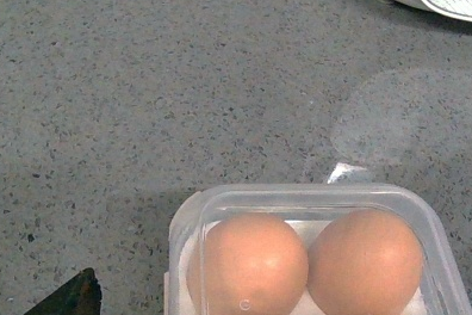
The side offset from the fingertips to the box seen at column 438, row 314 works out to 2.1in to the right.
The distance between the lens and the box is 6.3in.
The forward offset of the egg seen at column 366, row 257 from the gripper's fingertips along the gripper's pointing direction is 2.0in.
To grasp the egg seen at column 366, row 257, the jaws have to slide right.
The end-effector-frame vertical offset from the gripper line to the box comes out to 1.9in down.
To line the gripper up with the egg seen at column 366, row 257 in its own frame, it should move 1.2in to the right and 1.3in down.
